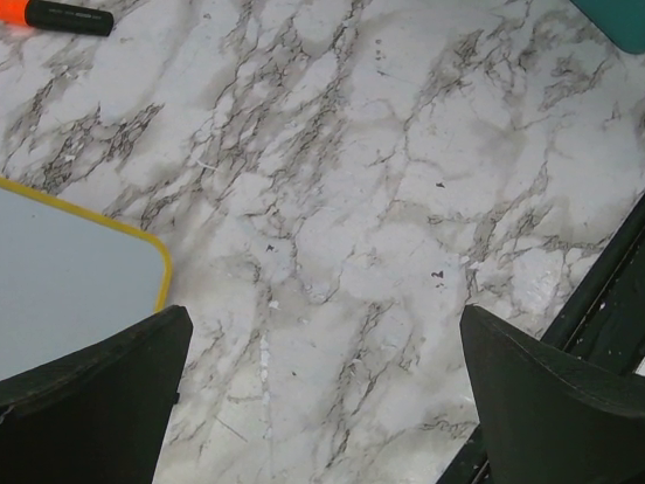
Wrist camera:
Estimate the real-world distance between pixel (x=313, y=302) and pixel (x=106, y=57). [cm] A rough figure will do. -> 30
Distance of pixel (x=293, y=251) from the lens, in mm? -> 374
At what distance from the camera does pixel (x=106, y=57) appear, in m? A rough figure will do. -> 0.44
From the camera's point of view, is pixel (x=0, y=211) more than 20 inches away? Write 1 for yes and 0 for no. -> 0
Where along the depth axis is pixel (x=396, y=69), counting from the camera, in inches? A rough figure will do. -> 17
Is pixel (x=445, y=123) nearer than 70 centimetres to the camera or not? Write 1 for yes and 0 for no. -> 1
